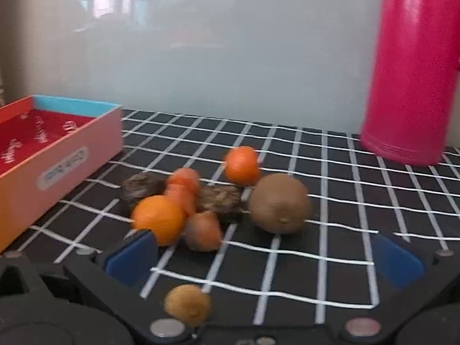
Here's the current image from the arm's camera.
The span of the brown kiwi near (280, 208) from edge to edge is five centimetres.
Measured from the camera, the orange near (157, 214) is twenty-four centimetres away.
